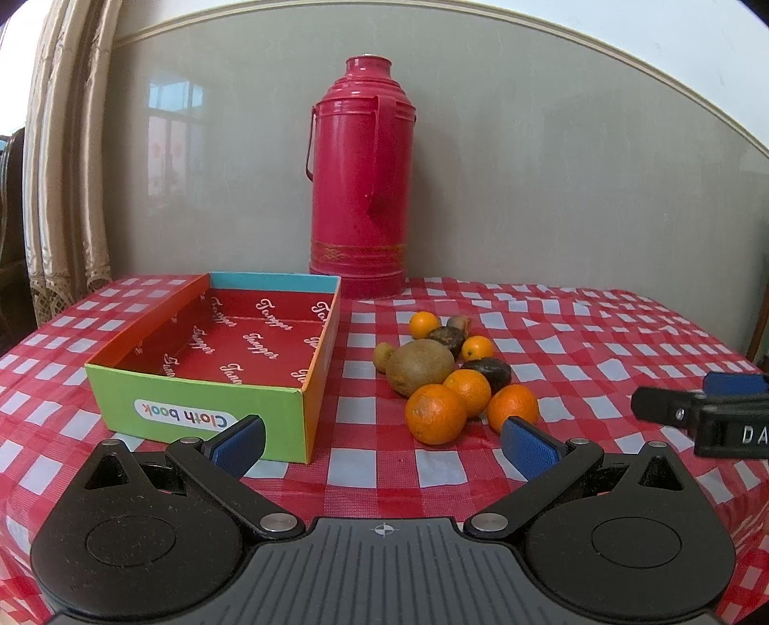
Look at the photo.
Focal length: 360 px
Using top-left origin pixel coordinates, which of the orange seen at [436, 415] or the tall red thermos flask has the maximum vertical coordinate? The orange
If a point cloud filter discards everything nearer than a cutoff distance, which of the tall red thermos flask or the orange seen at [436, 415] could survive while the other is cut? The tall red thermos flask
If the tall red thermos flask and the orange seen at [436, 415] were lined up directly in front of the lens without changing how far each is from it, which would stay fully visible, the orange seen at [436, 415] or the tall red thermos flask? The orange
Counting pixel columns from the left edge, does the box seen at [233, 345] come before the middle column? Yes
